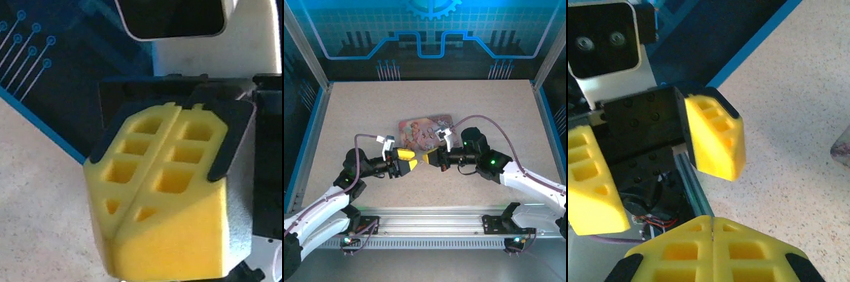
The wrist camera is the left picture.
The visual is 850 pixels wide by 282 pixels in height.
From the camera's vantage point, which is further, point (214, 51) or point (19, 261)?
point (19, 261)

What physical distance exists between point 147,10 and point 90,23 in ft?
2.045

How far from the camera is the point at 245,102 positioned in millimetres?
141

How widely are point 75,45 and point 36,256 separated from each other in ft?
1.436

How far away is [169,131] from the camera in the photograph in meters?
0.140

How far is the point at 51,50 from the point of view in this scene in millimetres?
769

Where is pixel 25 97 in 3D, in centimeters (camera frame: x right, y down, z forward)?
(-23.2, -8.7, 79.7)

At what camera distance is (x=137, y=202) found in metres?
0.118

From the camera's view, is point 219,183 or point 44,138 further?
point 44,138

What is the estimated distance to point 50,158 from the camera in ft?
2.217

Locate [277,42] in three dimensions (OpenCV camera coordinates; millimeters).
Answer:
(54, -39, 168)

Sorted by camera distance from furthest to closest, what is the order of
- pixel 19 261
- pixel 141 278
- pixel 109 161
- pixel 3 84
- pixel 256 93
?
pixel 3 84 → pixel 19 261 → pixel 256 93 → pixel 109 161 → pixel 141 278

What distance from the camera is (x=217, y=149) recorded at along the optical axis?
127 mm

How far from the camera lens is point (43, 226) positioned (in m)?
0.514

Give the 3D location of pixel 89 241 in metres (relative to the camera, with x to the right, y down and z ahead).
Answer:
(-0.073, 0.143, 0.560)

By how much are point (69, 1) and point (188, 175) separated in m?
0.692

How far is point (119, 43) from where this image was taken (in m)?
0.747

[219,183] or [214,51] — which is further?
[214,51]

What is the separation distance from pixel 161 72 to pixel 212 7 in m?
0.046

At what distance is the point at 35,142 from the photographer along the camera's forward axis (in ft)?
2.247

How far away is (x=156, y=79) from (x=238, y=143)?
0.199 ft

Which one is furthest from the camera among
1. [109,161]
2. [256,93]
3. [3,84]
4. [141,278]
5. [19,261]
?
[3,84]

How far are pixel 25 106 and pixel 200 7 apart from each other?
700 millimetres
